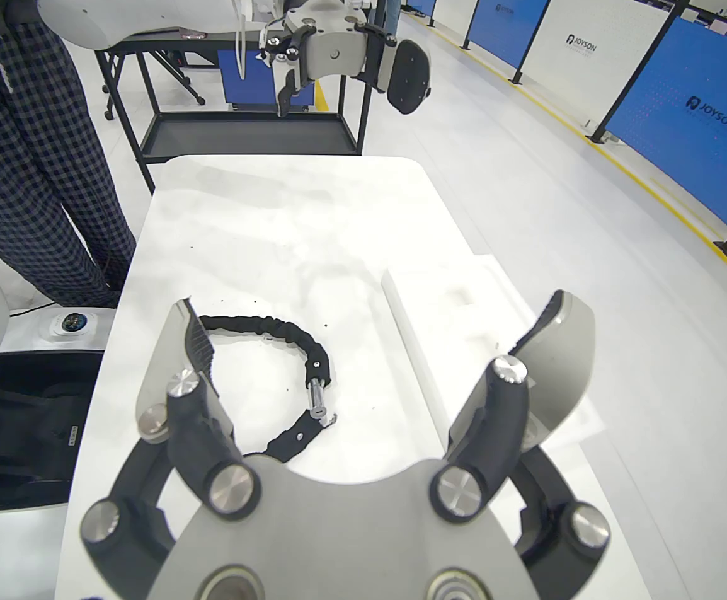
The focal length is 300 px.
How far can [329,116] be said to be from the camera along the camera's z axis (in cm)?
135.5

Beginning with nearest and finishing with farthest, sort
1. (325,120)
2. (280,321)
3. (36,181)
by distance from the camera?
(280,321)
(36,181)
(325,120)

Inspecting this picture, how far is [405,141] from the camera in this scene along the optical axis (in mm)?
2122

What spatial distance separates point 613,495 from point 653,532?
165mm

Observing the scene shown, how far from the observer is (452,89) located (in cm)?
292.5

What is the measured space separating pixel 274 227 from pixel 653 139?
11.381 feet

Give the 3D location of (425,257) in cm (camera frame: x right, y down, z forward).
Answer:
(11.0, -7.8, 55.7)

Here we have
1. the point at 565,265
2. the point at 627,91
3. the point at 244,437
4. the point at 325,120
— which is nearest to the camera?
the point at 244,437

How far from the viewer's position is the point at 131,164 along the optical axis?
1614mm

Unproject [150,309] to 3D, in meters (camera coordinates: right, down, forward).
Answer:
(-0.306, 0.014, 0.416)

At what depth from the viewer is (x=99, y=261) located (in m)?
0.839

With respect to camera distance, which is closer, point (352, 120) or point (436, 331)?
point (436, 331)

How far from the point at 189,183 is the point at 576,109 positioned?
3915 millimetres

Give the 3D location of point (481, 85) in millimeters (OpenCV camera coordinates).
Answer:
(1312, -2394, 3164)

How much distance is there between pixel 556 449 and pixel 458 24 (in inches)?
206.59

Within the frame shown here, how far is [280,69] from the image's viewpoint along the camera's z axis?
0.239 metres

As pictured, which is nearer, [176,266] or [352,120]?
[176,266]

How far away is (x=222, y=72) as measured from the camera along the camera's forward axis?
5.729 feet

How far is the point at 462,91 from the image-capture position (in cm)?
294.4

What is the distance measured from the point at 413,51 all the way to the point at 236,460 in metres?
0.297

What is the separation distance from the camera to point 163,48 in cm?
74.8

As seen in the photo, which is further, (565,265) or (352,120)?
(352,120)

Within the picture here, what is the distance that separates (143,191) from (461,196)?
5.883 ft
